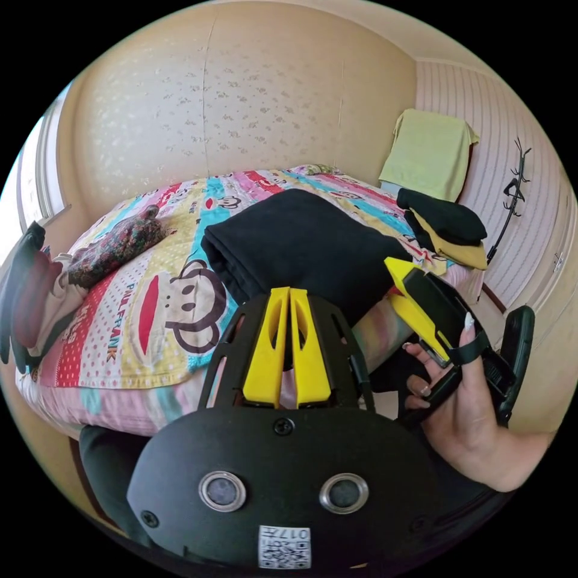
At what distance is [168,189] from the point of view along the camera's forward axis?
1.042 meters

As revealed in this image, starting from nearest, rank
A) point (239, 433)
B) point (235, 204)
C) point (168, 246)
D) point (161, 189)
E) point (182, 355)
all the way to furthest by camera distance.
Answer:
point (239, 433), point (182, 355), point (168, 246), point (235, 204), point (161, 189)

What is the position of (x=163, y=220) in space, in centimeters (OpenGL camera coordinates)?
(-51.3, 30.0, -52.5)

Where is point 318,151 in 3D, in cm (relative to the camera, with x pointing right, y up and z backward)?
(29.0, 155.8, -143.7)

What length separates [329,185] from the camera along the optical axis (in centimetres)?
104.5

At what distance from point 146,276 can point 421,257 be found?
72.0 centimetres

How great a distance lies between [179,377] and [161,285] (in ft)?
0.646

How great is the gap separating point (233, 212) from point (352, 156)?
1.919m

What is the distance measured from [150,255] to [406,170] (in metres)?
2.586

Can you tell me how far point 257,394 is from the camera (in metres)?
0.061

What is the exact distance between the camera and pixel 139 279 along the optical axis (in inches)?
11.64

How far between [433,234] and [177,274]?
30.42 inches

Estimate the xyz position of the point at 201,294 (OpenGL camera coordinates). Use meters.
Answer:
(-0.154, 0.001, -0.268)

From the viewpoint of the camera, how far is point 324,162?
1.545 meters

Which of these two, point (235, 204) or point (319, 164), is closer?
point (235, 204)

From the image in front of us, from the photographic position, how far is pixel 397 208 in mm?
787

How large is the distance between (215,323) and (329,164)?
2.115m

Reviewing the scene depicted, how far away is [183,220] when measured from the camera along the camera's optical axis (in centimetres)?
52.1

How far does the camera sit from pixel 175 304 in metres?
0.252

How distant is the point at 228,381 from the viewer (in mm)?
63

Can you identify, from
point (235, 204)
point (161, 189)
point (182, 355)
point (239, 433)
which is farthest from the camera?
point (161, 189)

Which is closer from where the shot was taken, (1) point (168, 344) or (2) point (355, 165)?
(1) point (168, 344)

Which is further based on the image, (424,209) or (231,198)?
(231,198)
